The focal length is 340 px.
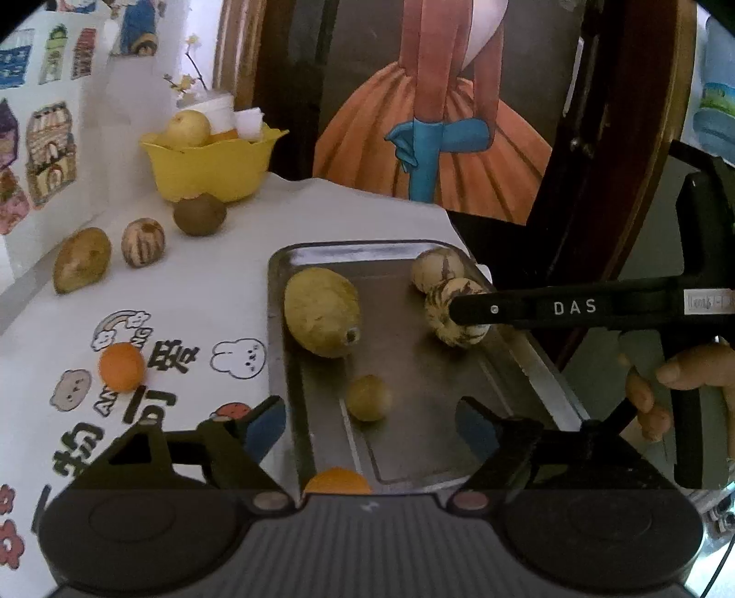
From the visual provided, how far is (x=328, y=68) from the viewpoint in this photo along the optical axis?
0.589 m

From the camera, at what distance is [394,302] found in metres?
0.300

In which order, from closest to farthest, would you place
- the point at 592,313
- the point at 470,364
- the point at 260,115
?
1. the point at 592,313
2. the point at 470,364
3. the point at 260,115

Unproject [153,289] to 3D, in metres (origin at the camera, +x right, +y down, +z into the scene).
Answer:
(-0.195, -0.026, 0.262)

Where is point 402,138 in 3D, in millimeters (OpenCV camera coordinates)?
(75, -412, 704)

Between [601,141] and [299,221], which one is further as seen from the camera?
[601,141]

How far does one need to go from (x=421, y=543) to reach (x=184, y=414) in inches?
6.96

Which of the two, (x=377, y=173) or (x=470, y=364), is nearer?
(x=470, y=364)

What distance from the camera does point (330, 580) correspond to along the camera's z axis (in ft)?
0.128

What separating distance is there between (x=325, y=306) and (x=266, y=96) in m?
0.515

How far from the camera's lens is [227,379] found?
0.673ft

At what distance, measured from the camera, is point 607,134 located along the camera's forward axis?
63.4 cm

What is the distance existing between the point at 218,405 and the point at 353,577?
17.4 cm

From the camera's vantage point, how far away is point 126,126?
0.315 meters

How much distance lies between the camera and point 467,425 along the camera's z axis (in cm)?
12.8

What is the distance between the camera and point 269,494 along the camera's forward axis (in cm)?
6.1

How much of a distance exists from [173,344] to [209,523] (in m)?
0.205

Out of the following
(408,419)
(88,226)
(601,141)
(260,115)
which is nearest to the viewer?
(408,419)

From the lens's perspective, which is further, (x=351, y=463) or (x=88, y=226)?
(x=88, y=226)

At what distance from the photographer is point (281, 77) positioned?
0.589 m

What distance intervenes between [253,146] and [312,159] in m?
0.398

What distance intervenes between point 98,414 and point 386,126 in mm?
751

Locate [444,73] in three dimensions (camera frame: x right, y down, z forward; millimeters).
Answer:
(168, -547, 604)
